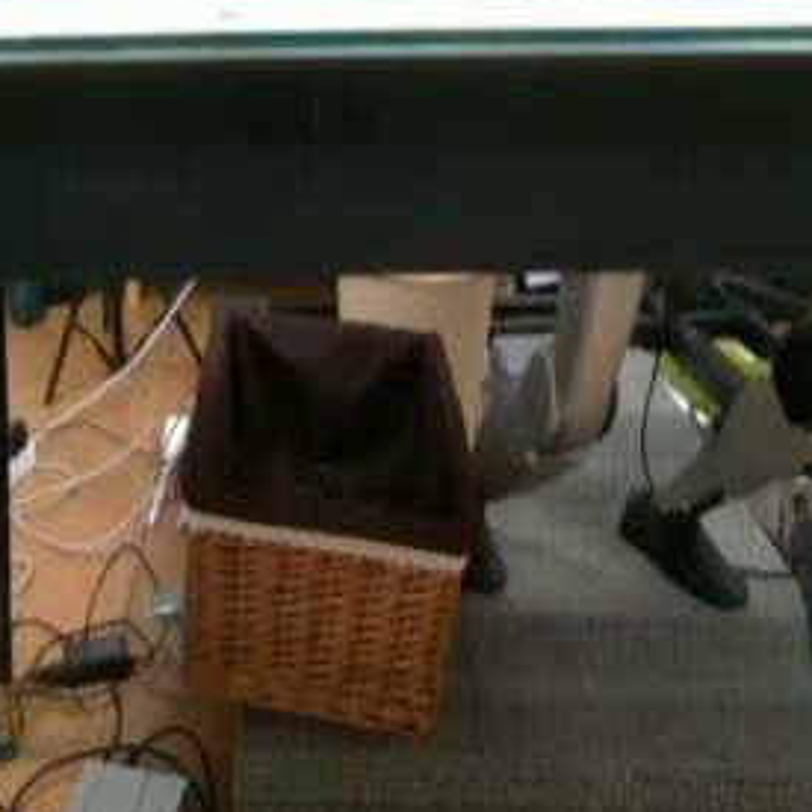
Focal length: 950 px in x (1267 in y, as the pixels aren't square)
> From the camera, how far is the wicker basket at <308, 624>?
102.5 cm, roughly.
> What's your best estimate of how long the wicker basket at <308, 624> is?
About 28.5 cm.
